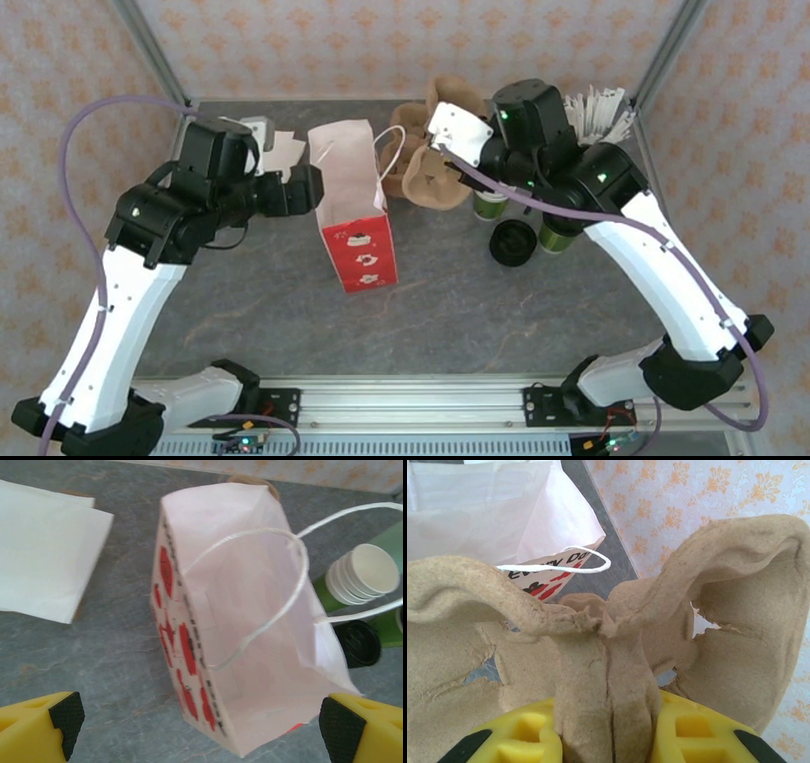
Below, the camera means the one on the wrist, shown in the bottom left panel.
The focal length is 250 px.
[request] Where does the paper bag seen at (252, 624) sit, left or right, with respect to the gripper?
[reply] right
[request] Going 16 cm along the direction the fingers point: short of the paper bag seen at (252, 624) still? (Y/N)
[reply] Y
